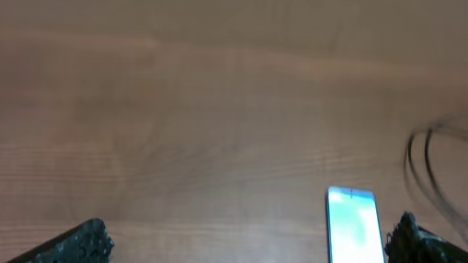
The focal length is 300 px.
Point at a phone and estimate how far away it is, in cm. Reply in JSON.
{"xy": [358, 262], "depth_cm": 39.3}
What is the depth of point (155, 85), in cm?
52.5
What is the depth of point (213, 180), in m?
0.436
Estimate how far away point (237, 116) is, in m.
0.513
